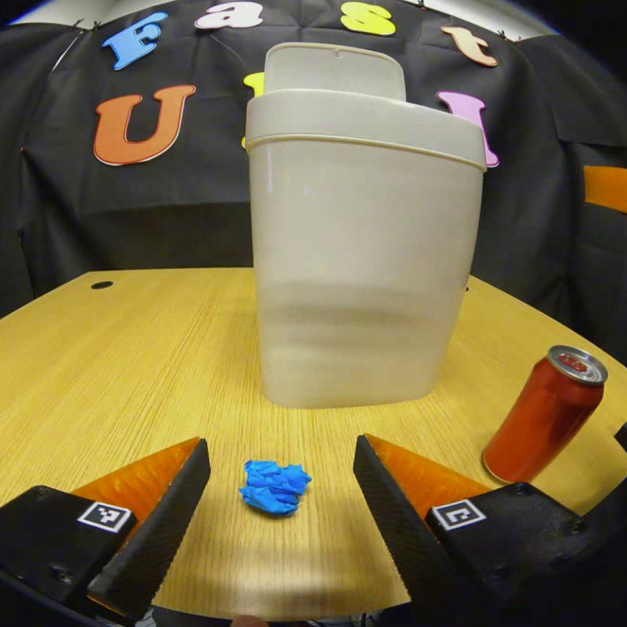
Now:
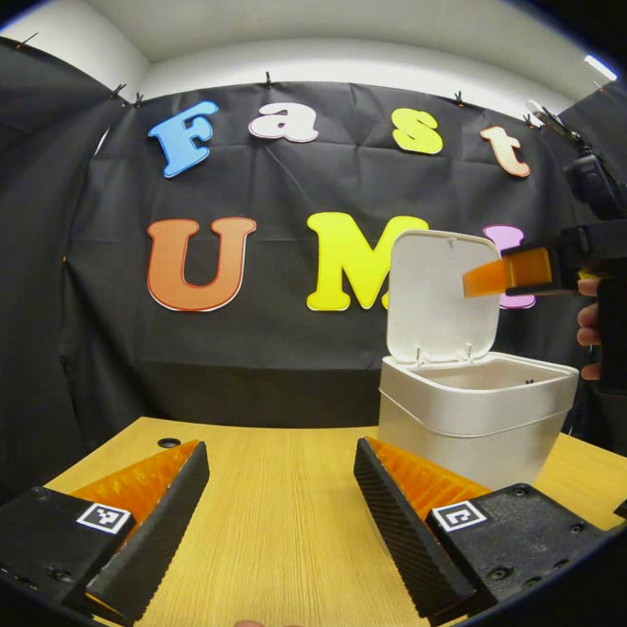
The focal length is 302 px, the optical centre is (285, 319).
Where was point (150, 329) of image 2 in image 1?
[94, 186]
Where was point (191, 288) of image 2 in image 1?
[132, 145]
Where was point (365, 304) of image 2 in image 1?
hidden
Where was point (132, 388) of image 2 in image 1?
[78, 241]
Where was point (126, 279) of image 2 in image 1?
[75, 151]
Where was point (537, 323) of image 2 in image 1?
[503, 190]
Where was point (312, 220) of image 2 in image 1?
[248, 79]
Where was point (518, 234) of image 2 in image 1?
[478, 103]
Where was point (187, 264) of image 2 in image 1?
[130, 127]
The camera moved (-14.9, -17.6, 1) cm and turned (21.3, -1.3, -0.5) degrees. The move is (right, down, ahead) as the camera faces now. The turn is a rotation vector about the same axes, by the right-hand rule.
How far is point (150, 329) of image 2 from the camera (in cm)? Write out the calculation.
Match in image 1: (94, 186)
Lens distortion: too large to triangulate
Estimated depth ≈ 73.9 cm
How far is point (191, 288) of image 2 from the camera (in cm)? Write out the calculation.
Match in image 1: (132, 145)
Lens distortion: too large to triangulate
Estimated depth ≈ 75.6 cm
